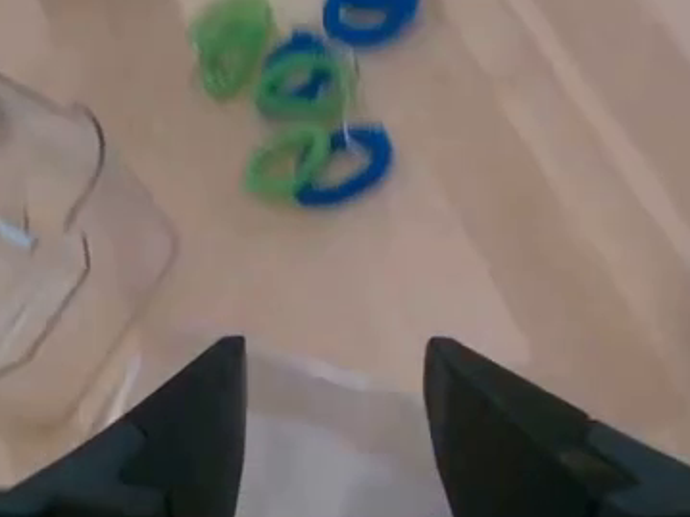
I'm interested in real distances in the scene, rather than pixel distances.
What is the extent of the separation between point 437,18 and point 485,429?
1.212 ft

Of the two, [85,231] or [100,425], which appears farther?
[85,231]

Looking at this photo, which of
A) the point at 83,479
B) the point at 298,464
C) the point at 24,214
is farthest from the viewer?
the point at 24,214

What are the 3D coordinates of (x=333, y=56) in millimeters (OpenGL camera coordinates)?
(-8, 127, -398)

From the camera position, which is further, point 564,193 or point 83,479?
point 564,193

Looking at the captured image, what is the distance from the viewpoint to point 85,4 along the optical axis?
0.464 metres

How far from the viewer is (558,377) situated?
0.315m

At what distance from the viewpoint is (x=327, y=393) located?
0.327 meters

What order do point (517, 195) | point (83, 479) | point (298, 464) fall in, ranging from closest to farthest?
point (83, 479) < point (298, 464) < point (517, 195)

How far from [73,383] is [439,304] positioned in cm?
21.4

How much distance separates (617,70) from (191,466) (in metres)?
0.374

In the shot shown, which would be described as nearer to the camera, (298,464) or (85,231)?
(298,464)

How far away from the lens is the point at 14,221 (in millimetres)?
398

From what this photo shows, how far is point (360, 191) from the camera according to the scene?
0.362 meters

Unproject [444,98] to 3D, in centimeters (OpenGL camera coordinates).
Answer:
(5.8, 9.5, -38.3)

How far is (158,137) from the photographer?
0.405m

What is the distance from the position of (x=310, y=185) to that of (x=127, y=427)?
30.3cm

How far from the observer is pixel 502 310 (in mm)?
331

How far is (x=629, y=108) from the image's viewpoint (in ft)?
1.192

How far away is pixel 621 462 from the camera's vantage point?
66 millimetres

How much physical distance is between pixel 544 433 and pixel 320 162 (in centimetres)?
30.4

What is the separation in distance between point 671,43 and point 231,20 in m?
0.265

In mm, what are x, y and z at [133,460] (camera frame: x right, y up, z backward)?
(-22, -21, -62)
